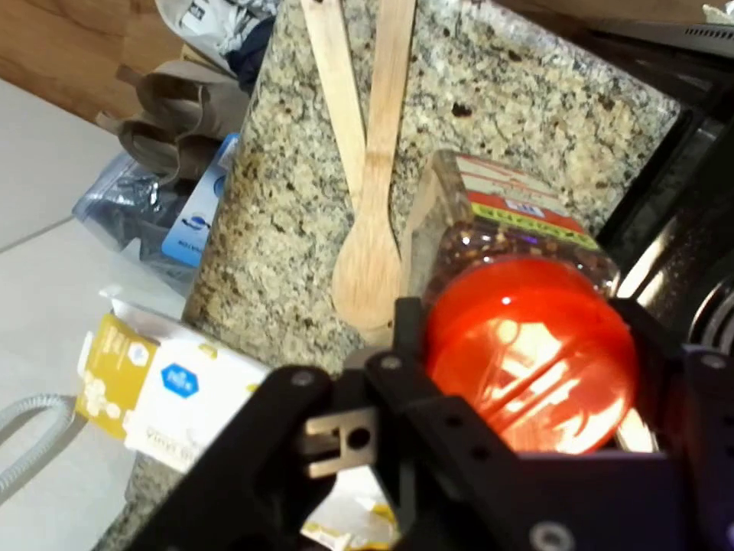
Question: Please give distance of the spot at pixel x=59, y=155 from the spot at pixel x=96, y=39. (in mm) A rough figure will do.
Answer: Approximately 318 millimetres

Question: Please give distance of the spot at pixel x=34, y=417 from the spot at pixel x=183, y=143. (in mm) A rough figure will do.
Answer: Approximately 378 millimetres

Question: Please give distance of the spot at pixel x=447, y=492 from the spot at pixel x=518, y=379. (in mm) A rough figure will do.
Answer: Approximately 61 millimetres

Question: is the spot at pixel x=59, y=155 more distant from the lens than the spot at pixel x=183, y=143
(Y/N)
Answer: Y

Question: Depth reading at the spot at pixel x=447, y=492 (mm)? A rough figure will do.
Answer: Approximately 84 millimetres

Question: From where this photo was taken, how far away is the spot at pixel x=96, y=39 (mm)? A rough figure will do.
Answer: Approximately 1338 millimetres

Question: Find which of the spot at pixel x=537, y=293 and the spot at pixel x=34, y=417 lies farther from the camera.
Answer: The spot at pixel x=34, y=417

